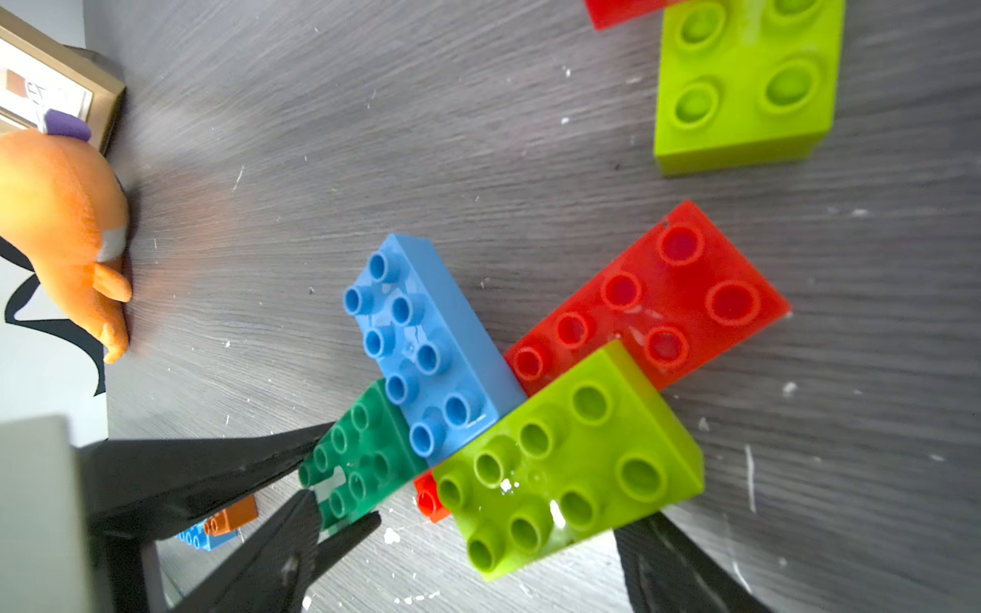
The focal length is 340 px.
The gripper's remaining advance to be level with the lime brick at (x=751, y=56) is 2.7 cm.
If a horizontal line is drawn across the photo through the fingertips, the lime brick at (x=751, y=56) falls above it.
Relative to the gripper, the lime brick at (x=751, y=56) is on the right.
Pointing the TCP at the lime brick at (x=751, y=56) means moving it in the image up.
